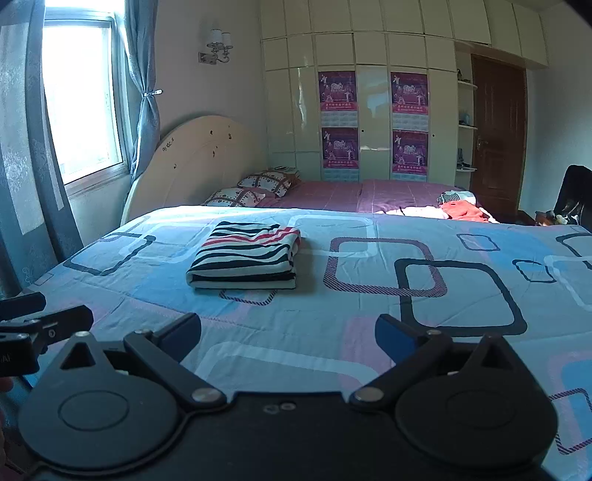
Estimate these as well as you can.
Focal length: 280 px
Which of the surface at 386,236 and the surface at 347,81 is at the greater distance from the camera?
The surface at 347,81.
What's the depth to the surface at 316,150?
2.86 m.
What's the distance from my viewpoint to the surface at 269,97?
2.69 m.
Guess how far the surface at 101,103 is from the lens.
1.07 m.
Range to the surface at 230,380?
0.34 m.
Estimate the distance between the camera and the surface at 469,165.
2.69 m.
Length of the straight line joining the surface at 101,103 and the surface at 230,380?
1.55 m.
